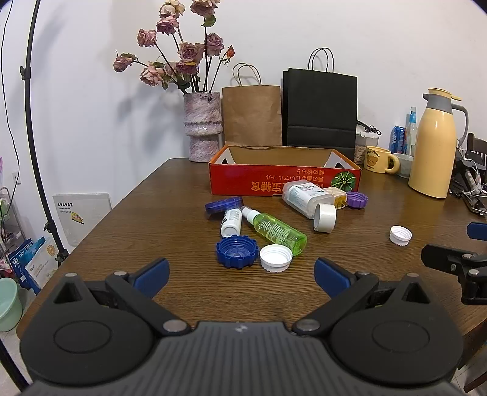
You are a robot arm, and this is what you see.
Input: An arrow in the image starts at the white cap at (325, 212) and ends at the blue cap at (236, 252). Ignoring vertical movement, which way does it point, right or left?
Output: left
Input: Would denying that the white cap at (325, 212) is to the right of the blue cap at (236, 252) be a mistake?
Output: yes
